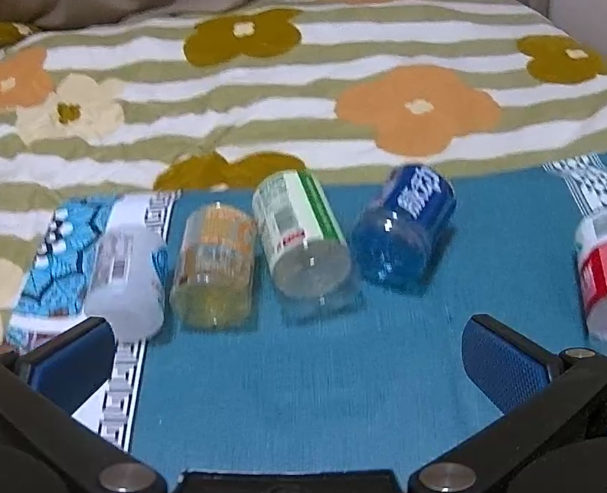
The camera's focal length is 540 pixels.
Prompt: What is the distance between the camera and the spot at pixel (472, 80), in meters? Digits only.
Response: 0.978

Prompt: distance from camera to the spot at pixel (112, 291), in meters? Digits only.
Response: 0.372

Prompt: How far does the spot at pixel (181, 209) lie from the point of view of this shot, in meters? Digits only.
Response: 0.514

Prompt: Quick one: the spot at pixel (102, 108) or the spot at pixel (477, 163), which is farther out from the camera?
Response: spot at pixel (102, 108)

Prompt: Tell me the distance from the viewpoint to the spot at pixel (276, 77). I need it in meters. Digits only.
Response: 1.020

